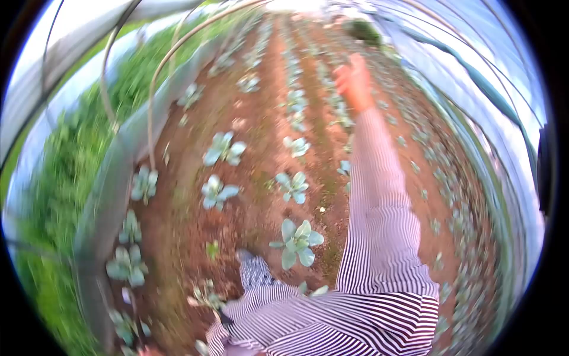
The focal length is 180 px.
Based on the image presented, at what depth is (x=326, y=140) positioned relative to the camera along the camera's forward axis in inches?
76.63

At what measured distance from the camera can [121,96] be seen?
44.07 inches

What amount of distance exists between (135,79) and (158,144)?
30.88 inches

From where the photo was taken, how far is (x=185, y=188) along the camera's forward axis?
137.8cm

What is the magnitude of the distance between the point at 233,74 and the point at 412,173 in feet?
8.836

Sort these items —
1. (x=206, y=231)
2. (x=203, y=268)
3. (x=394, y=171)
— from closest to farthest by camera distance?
1. (x=394, y=171)
2. (x=203, y=268)
3. (x=206, y=231)

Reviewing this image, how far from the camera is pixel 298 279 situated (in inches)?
44.94

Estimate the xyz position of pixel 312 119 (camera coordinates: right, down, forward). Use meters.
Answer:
(0.469, -0.610, 2.124)

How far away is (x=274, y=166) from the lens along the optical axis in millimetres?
1679

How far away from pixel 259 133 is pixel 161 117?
39.07 inches

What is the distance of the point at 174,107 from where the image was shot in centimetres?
161.8

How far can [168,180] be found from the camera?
4.396 ft

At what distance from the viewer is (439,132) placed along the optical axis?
2.408 m

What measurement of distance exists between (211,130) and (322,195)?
1.254 metres

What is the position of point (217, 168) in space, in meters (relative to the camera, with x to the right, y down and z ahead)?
(-0.491, -0.008, 1.513)

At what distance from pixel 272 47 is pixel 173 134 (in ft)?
8.894

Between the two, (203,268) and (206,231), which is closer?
(203,268)

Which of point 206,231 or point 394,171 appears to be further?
point 206,231

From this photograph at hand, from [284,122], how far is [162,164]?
126.9 cm

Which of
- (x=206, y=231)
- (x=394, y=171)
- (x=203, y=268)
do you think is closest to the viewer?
(x=394, y=171)

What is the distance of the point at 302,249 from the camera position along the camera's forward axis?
1.127 metres

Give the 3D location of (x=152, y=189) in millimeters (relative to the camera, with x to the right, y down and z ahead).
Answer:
(-907, 146, 1130)
